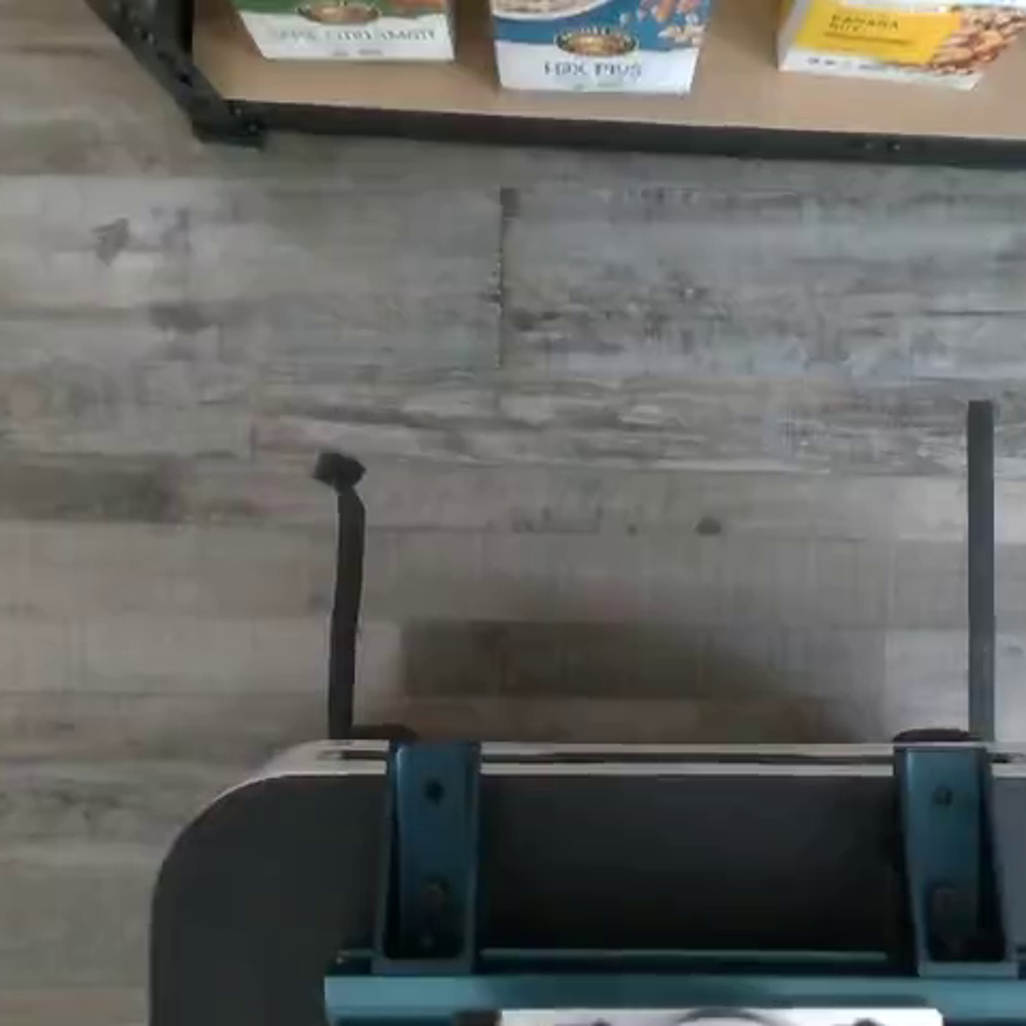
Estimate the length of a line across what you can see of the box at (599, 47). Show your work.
Real span ≈ 12.3 cm
Endpoints: (496, 47), (700, 47)
Apparent span = 700 - 496 = 204 px
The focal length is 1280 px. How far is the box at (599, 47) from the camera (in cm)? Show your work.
Depth = focal length × real span / apparent span = 1280 × 12.3 / 204 = 77.2 cm
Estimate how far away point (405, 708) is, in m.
0.95
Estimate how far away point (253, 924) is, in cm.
61.9
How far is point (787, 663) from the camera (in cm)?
94.7
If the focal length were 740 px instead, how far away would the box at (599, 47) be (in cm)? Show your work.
Depth = focal length × real span / apparent span = 740 × 12.3 / 204 = 44.6 cm
